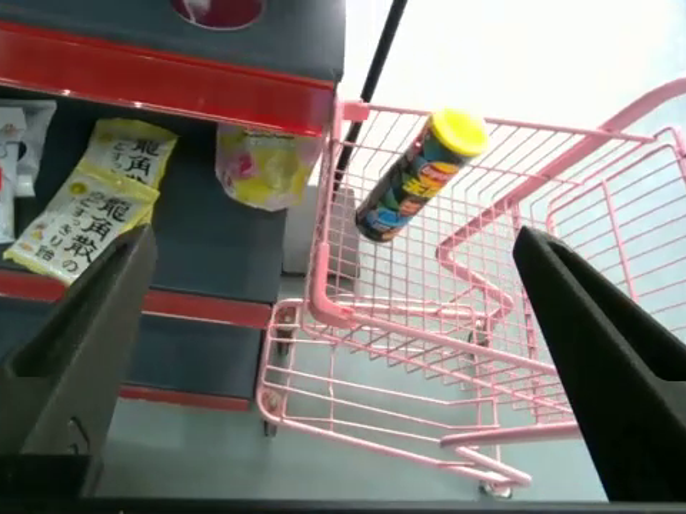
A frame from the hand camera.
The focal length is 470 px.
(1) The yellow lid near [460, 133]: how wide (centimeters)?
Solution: Best guess: 6.4 centimeters.
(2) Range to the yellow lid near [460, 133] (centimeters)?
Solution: Around 48.1 centimeters.
